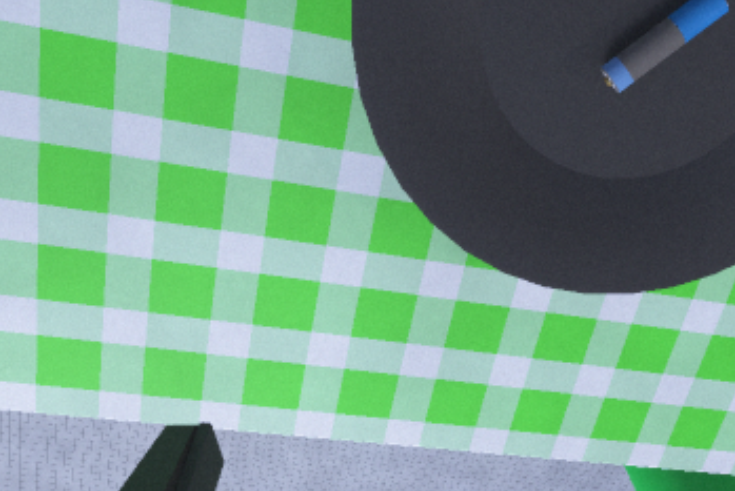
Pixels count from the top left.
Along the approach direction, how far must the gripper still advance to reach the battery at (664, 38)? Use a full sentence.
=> Moving straight along its axis, the tool tip reaches the level of the battery at (664, 38) after 17.9 cm.
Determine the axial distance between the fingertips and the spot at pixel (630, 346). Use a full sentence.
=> The fingertips would come level with the spot at pixel (630, 346) after a forward move of 16.8 cm.
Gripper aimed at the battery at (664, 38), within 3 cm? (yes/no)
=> no
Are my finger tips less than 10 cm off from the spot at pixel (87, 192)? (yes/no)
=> no
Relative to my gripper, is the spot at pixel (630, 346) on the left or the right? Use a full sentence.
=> In the photo, the spot at pixel (630, 346) is found to the right of the gripper.
